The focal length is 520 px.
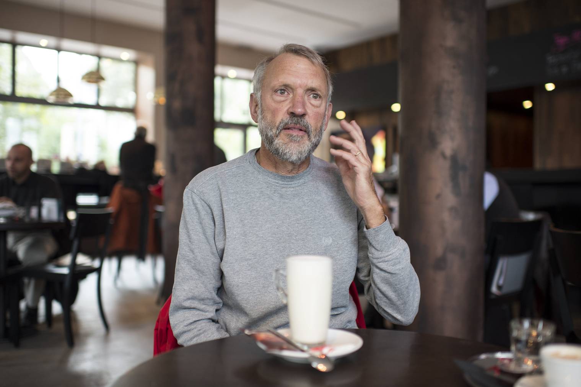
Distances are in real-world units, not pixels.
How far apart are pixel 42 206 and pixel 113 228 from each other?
8.21ft

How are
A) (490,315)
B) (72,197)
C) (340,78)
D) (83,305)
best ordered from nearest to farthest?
(490,315) < (83,305) < (72,197) < (340,78)

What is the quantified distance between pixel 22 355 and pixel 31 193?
1.23m

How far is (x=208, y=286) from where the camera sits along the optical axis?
1139mm

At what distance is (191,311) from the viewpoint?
1106mm

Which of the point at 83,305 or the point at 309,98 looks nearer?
the point at 309,98

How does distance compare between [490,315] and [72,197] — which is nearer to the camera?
[490,315]

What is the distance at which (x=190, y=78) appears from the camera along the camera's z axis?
384 cm

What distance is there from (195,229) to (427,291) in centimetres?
106

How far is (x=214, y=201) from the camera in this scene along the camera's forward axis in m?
1.19

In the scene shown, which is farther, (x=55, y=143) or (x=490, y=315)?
(x=55, y=143)

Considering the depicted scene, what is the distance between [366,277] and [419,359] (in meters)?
0.49

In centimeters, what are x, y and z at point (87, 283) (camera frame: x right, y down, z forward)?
(-203, 90, 518)

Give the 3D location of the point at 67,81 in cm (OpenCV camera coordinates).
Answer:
(-391, -196, 905)

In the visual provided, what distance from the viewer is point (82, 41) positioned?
8.56m

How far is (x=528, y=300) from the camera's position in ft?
8.36

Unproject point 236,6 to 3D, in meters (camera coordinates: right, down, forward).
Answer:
(-0.80, -2.81, 7.77)

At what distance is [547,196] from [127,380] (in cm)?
520

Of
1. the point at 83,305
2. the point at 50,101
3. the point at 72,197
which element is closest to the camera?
the point at 83,305

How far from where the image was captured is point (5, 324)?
3221 millimetres

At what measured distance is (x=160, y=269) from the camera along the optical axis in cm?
600

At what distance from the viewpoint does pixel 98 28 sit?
869 cm

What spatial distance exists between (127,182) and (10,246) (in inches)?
100
